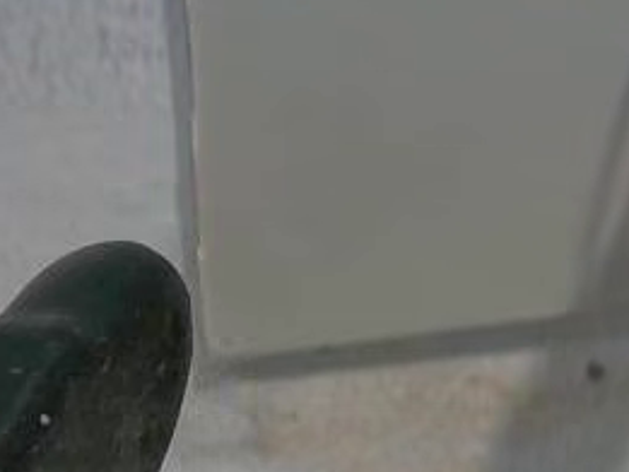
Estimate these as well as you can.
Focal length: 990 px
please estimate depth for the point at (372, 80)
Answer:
~8.2 inches.
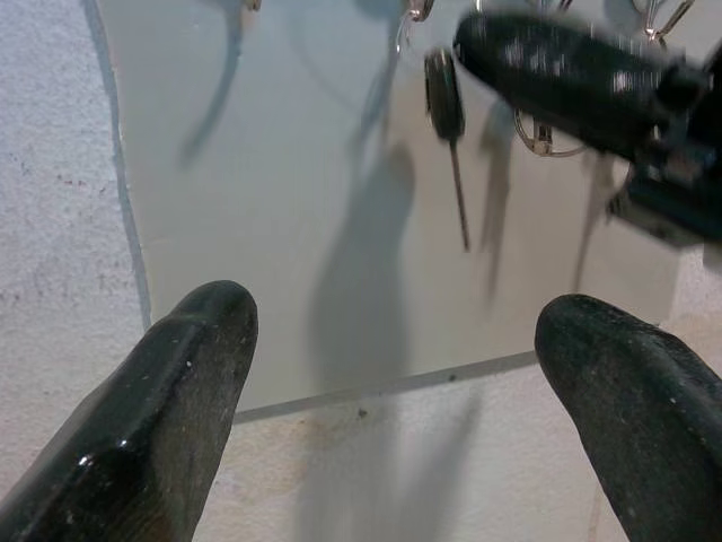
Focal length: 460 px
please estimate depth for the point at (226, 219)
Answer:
~7.5 inches.
